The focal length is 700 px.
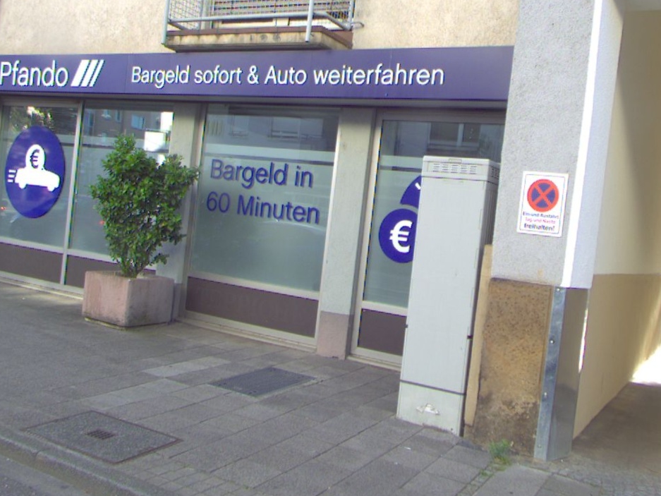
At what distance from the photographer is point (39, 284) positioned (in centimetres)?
931

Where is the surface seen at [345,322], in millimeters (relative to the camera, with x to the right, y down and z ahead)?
(151, 712, 6893)

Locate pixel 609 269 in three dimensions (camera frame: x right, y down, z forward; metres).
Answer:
(2.35, 0.17, 5.75)

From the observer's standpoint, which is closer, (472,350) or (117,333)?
(472,350)

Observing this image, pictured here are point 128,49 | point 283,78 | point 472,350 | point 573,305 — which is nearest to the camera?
point 573,305

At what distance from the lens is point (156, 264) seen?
7861 mm

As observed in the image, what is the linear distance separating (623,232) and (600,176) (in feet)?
5.93

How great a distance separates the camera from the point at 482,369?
474cm

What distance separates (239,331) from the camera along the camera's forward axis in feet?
25.1

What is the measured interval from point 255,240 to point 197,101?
162 centimetres

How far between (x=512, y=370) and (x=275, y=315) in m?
3.34

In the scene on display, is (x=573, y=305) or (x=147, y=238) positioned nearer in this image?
(x=573, y=305)

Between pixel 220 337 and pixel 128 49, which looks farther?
pixel 128 49

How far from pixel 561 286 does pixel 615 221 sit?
1.60 m

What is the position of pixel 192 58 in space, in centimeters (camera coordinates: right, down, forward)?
(-144, -191, 736)

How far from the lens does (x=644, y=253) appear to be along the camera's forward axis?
25.7 feet

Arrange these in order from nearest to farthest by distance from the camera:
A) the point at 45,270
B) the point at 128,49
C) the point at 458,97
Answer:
the point at 458,97, the point at 128,49, the point at 45,270

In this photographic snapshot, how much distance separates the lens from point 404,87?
20.0ft

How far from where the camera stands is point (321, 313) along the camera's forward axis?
7.09 m

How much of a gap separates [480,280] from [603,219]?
3.19ft

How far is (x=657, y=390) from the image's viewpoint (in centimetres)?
758

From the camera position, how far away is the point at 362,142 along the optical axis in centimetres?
687

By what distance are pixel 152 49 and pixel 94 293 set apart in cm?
290
